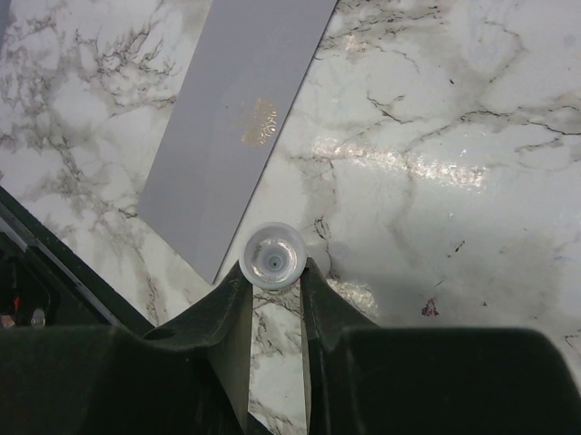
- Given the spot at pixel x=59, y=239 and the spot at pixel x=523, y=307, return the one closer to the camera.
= spot at pixel x=523, y=307
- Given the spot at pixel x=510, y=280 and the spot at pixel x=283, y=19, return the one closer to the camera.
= spot at pixel x=510, y=280
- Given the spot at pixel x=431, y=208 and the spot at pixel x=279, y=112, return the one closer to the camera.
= spot at pixel x=431, y=208
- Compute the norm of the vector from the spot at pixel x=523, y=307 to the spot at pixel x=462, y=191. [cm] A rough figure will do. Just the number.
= 5
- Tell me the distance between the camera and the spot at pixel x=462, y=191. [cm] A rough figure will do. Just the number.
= 16
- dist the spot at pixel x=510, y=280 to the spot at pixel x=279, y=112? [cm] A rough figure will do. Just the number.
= 15
